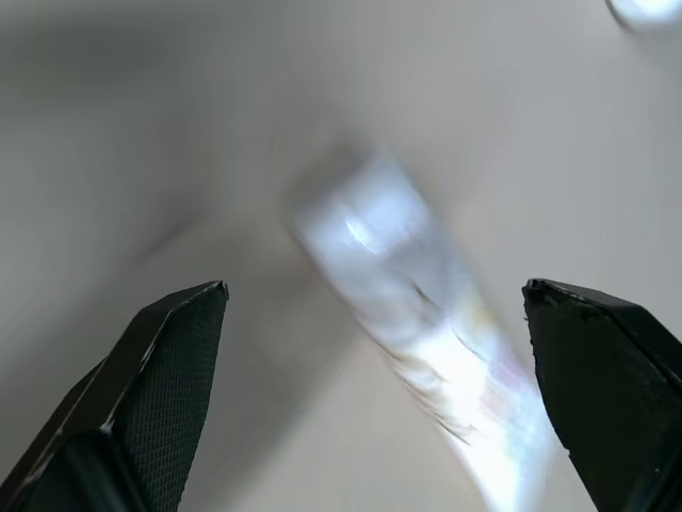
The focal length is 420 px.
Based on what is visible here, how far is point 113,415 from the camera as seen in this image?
0.057m

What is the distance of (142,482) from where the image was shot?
0.061 metres

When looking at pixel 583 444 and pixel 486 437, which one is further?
pixel 486 437

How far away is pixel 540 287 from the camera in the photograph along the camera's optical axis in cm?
9.5

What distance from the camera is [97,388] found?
2.37 inches

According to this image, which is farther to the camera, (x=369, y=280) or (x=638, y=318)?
(x=369, y=280)

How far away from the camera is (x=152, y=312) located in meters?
0.074

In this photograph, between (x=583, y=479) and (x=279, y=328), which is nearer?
(x=583, y=479)

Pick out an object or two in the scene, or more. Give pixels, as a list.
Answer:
- table (160, 127)
- tube (426, 353)

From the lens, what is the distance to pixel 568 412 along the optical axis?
0.267 feet

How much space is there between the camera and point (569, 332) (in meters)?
0.082

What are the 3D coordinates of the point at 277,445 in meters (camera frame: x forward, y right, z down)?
(0.122, -0.017, 0.055)

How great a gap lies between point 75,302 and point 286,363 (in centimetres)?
6.0

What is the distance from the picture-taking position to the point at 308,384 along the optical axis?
134mm

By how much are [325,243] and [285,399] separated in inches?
2.00

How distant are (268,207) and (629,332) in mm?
98

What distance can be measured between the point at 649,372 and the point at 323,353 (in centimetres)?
9.4

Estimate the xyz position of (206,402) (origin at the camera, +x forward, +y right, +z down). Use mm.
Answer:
(86, -26, 30)
